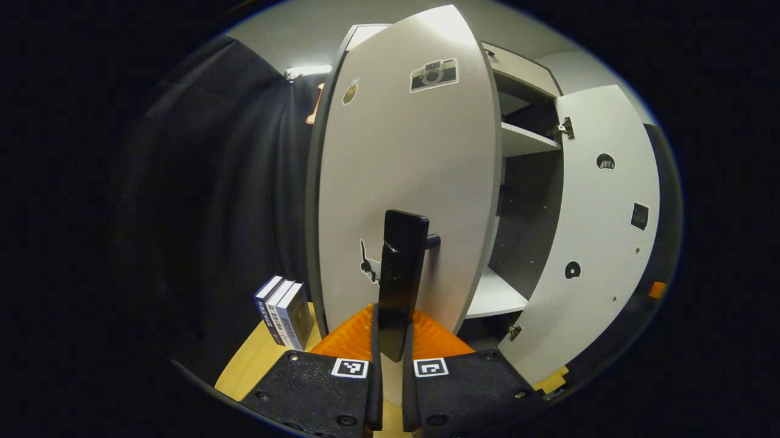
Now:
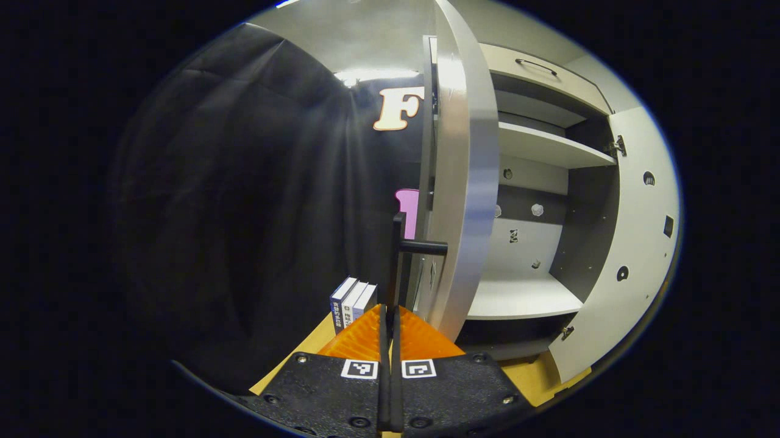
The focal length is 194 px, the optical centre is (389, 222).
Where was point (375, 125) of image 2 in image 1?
[308, 119]
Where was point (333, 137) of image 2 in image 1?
[267, 133]
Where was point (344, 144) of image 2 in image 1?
[277, 140]
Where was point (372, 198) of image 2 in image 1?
[300, 193]
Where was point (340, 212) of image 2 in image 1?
[271, 209]
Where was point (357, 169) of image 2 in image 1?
[286, 165]
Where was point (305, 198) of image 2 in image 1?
[237, 197]
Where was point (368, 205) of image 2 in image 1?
[297, 201]
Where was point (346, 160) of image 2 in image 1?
[277, 156]
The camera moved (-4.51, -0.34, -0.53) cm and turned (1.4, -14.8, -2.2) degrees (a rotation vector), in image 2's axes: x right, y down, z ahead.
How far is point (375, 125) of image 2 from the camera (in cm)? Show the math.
In image 1: (308, 119)
Lens distortion: too large to triangulate
Depth by eye ≈ 39.0 cm
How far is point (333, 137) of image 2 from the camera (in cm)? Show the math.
In image 1: (267, 133)
Lens distortion: too large to triangulate
Depth by eye ≈ 41.0 cm
